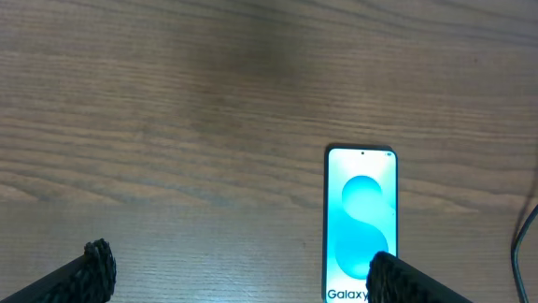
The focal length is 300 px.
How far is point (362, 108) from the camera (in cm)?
32.1
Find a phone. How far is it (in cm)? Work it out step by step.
Position in the image: (361, 165)
Edge pixels: (324, 225), (397, 227)
Size in pixels = sqrt((397 - 324)^2 + (227 - 225)^2) = 73 px
Physical size: about 7.5 cm
Depth = focal length * physical size / size in pixels = 300 * 7.5 / 73 = 30.8 cm
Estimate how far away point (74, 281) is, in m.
0.078
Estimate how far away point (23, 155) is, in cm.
28.2
